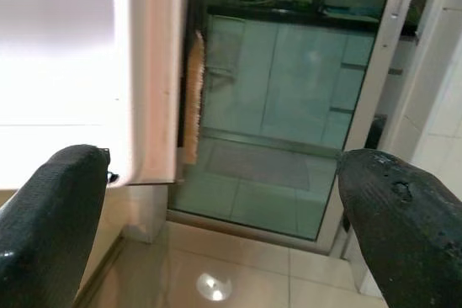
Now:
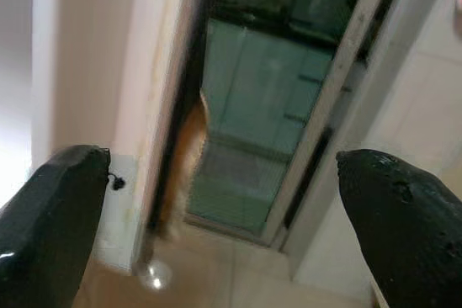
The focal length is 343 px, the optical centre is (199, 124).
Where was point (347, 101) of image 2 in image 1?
[400, 86]
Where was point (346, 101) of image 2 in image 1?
[399, 86]
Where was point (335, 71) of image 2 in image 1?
[382, 55]
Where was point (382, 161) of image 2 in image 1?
on the gripper
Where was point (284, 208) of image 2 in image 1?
[340, 208]
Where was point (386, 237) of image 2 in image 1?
on the gripper
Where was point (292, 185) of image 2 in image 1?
hidden
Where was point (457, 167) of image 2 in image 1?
out of view
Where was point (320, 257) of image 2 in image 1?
hidden
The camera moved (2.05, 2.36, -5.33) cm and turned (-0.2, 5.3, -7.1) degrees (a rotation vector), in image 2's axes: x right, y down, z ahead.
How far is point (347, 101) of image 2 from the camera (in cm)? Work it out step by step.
Match in image 1: (400, 86)
Lens distortion: small
Corrected for the turn = (400, 86) rotated by (0.2, -5.3, 7.1) degrees = (363, 109)
Shift in x = 363 - 347 = 16 px
Pixels from centre = 363 - 199 = 164 px
Depth = (focal length · move right - pixels from centre · move ahead) / shift = (343 · 2.05 - 164 · (-5.33)) / 16 = (703.15 - (-874.12)) / 16 = 1577.27 / 16 = 98.6 cm
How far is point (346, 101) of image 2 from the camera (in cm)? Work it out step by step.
Match in image 1: (399, 86)
Lens distortion: small
Corrected for the turn = (399, 86) rotated by (0.2, -5.3, 7.1) degrees = (362, 109)
Shift in x = 362 - 346 = 16 px
Pixels from centre = 362 - 199 = 163 px
Depth = (focal length · move right - pixels from centre · move ahead) / shift = (343 · 2.05 - 163 · (-5.33)) / 16 = (703.15 - (-868.79)) / 16 = 1571.94 / 16 = 98.2 cm
